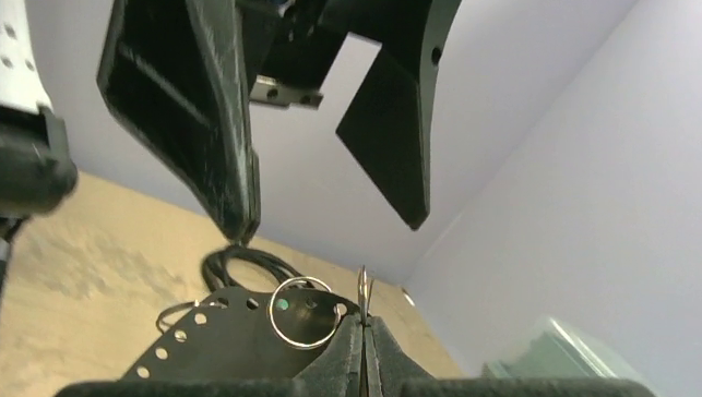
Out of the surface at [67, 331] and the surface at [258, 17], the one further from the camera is the surface at [67, 331].
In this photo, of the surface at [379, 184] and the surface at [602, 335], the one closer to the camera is the surface at [379, 184].
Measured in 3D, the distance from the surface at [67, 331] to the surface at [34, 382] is 6.3 centimeters.
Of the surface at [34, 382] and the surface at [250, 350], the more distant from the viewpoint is the surface at [34, 382].
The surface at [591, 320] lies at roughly 74.2 centimeters from the camera.
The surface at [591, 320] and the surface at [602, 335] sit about 3.0 centimeters from each other.
